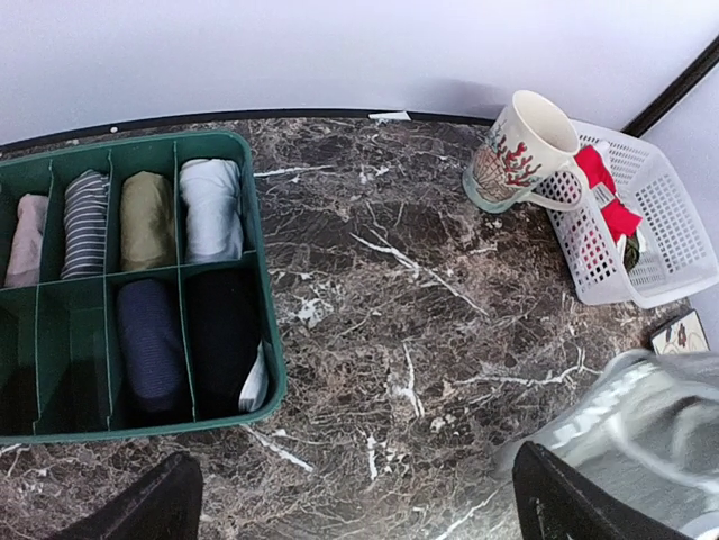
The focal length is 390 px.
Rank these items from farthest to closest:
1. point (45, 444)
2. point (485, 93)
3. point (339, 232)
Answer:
point (485, 93)
point (339, 232)
point (45, 444)

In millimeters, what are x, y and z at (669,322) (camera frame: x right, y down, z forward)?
(537, 85, 490)

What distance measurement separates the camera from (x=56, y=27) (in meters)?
0.25

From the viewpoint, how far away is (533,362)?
0.39 meters

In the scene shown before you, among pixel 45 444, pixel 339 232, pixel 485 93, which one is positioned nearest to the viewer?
pixel 45 444

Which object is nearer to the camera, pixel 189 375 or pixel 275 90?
pixel 189 375

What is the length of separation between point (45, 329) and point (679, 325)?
818 millimetres

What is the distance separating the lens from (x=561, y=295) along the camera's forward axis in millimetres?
440

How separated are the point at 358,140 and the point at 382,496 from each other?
1.278 feet

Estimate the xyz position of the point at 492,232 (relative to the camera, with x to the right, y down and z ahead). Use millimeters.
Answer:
(175, -48, 449)

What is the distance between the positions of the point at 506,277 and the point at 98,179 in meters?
0.44

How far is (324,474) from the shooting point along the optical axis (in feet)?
0.97

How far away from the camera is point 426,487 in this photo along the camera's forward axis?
30.8 centimetres

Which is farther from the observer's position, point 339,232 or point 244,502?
point 339,232

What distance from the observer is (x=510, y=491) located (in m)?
0.32

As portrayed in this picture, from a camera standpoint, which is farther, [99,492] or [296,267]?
[296,267]

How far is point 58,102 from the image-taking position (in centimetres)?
33.3

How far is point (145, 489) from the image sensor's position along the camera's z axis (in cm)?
7.0

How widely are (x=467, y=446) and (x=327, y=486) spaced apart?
0.459 feet

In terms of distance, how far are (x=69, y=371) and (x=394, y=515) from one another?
30.9cm

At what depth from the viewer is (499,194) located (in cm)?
42.1

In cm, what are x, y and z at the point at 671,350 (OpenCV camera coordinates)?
(51.0, 12.5, 45.5)

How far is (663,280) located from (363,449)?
58.8 cm
